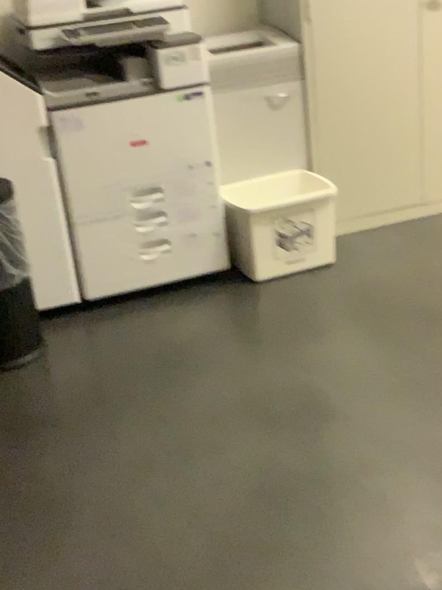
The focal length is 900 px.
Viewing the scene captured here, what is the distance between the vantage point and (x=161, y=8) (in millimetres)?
3292

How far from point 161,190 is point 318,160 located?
28.1 inches

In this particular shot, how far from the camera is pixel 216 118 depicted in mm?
3320

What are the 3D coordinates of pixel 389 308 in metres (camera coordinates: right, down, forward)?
(0.59, 0.05, 3.14)

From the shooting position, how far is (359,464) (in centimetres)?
235

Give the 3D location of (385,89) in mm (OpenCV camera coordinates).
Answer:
(661, -828, 3596)

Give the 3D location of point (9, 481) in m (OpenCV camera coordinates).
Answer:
(-0.57, 0.50, 2.44)

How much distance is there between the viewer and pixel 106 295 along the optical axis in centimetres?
337

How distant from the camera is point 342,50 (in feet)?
11.4

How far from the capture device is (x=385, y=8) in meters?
3.47

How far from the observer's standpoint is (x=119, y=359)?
3048 millimetres

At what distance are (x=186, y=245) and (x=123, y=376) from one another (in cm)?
67

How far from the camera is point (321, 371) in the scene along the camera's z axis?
9.23ft

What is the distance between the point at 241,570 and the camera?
203 cm

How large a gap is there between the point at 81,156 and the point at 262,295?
83cm
